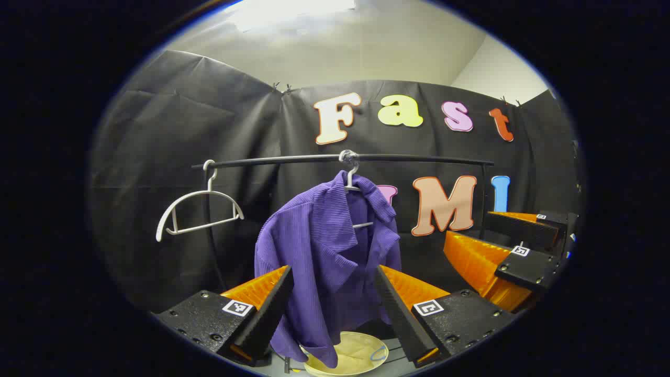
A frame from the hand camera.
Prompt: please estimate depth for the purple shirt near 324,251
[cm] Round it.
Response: 24

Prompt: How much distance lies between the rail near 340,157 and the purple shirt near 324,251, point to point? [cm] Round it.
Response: 21

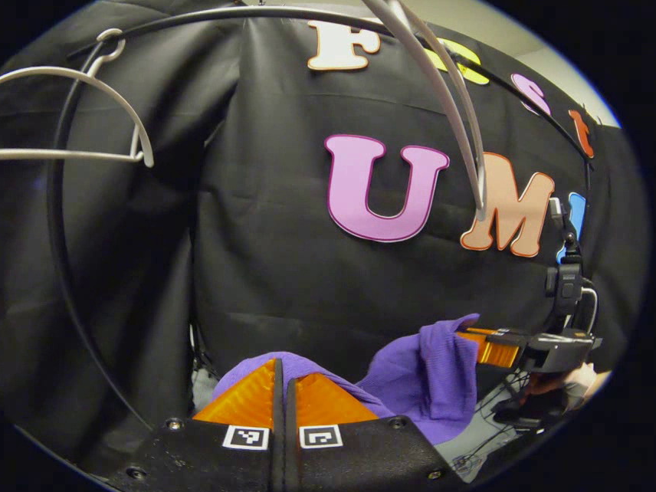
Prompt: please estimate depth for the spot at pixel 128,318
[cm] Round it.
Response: 41

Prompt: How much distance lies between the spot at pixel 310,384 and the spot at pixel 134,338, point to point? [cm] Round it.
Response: 60

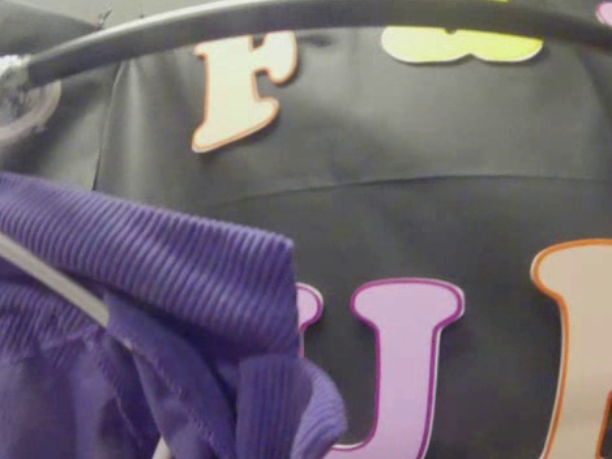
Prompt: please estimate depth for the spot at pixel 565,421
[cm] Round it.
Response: 32

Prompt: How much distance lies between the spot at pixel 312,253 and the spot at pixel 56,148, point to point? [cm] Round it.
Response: 56

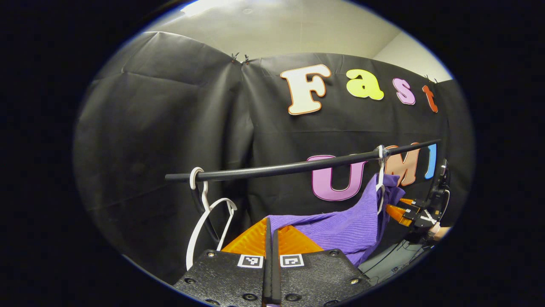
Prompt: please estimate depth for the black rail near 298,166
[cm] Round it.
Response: 20

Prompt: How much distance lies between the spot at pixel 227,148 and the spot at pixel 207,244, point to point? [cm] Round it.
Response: 47

